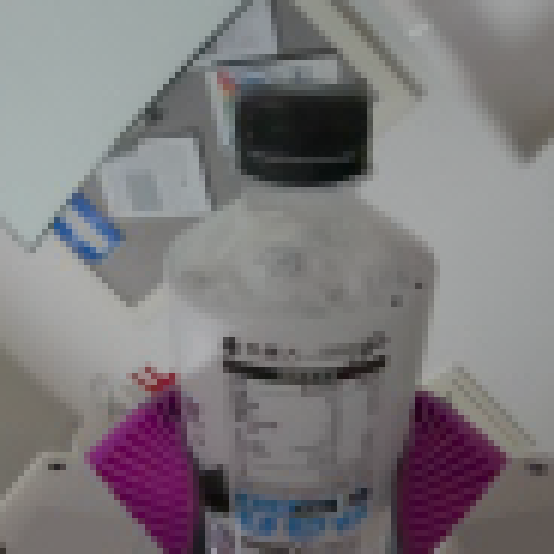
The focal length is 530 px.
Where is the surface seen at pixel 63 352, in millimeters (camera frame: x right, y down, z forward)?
(-756, 292, 1763)

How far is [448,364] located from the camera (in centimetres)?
150.0

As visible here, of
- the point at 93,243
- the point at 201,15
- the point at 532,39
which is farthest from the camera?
the point at 93,243

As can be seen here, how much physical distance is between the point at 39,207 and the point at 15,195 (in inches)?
2.62

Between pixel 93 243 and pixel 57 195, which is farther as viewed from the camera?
pixel 93 243

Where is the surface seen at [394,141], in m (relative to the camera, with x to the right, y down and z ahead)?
(0.270, -0.306, 1.159)

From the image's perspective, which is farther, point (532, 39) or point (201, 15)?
point (201, 15)

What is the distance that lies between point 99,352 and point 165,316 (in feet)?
1.13

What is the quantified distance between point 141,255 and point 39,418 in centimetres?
90.5

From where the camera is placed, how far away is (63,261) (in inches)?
59.95

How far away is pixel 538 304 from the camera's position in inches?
52.70

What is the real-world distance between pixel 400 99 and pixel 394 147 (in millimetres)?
123

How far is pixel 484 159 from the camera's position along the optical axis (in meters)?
1.14

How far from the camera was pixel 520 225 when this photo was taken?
1.22 m

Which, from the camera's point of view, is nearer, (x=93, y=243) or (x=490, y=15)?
(x=490, y=15)

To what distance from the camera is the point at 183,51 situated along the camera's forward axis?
0.72 m

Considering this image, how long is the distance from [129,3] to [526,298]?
121.2cm

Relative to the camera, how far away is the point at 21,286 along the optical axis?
162.1cm

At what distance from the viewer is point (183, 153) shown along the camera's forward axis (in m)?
1.24

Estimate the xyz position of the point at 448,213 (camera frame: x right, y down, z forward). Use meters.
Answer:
(0.419, -0.146, 1.237)

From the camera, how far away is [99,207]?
1.37m

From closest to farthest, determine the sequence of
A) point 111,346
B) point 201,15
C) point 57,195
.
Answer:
point 201,15
point 57,195
point 111,346

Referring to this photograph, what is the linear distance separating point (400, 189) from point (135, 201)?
2.226 feet
